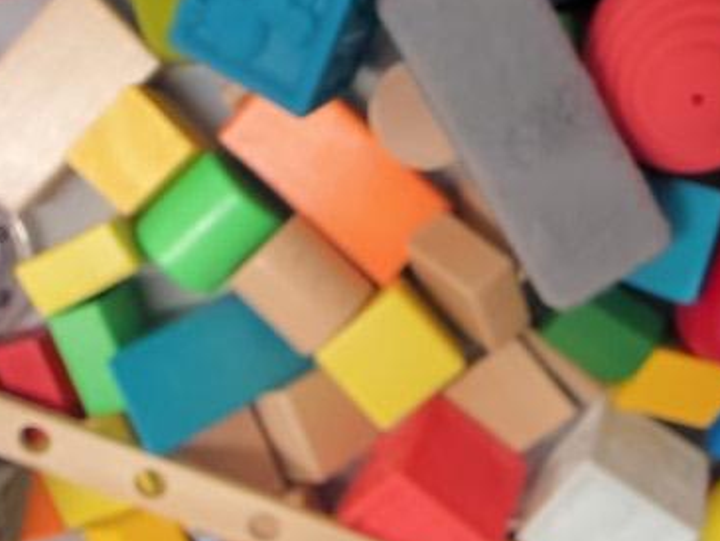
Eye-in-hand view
Prompt: how far away is the long grey foam block at x=525, y=111 from the camera in this shot
Roughly is fine.
Response: Roughly 35 cm

Prompt: how far away is the white embossed cube at x=612, y=502 from the camera in this shot
Roughly is fine.
Response: Roughly 39 cm

Prompt: how far away is the red cube at x=436, y=492 from the camera in this shot
Roughly is fine.
Response: Roughly 40 cm

Prompt: how far away is the red ridged dome at x=699, y=54 from the camera in this shot
Roughly is fine.
Response: Roughly 34 cm

Prompt: how far away is the drilled wooden strip at x=97, y=461 from the camera in this shot
Roughly is fine.
Response: Roughly 43 cm

